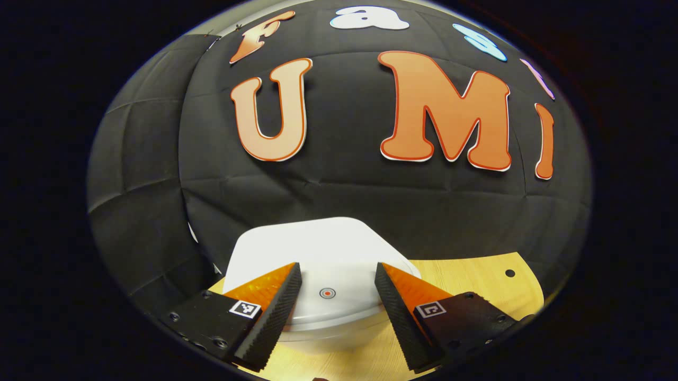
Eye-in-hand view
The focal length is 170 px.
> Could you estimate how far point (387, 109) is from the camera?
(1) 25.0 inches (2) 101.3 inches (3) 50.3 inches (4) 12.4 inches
4
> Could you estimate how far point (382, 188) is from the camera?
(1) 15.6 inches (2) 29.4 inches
1
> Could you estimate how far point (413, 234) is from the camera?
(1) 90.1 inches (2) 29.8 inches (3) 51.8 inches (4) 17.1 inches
4
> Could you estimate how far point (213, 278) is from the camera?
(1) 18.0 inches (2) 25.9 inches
2
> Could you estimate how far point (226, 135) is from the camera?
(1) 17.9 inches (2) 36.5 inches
1
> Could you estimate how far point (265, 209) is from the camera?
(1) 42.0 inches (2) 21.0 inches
2
